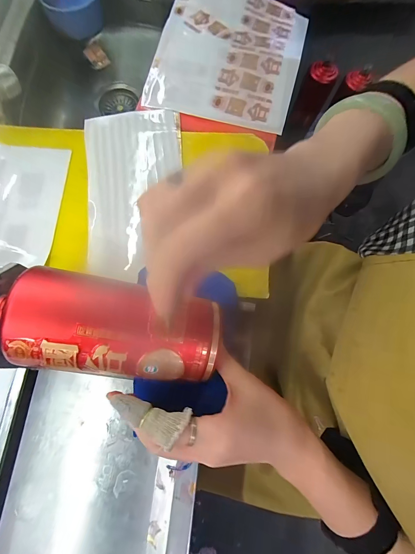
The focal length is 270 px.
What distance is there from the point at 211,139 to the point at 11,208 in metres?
0.301

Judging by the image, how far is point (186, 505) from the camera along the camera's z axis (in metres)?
0.261

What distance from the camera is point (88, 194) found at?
37.1cm

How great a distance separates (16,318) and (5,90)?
1.270 feet

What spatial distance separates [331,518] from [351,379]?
0.135 meters

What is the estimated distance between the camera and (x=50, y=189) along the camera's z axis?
0.379 m

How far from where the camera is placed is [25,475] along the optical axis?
0.876ft

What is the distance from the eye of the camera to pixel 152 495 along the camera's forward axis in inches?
10.69

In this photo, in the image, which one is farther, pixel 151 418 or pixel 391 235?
pixel 391 235

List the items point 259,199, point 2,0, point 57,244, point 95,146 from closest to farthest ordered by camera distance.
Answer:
1. point 259,199
2. point 57,244
3. point 95,146
4. point 2,0

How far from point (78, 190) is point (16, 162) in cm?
10.7

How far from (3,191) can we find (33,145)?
0.080 meters

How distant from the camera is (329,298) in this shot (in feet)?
1.182

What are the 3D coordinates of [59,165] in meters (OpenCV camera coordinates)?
(-0.211, -0.156, 0.381)

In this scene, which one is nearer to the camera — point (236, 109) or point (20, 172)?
point (20, 172)

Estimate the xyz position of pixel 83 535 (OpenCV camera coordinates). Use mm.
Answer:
(-127, 265, 252)

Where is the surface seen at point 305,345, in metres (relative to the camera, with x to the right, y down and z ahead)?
(0.120, 0.087, 0.333)

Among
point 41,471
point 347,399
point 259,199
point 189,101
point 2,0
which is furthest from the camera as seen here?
point 2,0

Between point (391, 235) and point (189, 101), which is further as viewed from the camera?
point (189, 101)

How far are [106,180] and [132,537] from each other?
1.396 ft

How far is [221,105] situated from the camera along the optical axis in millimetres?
430

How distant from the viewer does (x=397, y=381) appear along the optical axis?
0.538 feet

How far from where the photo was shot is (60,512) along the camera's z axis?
0.257m
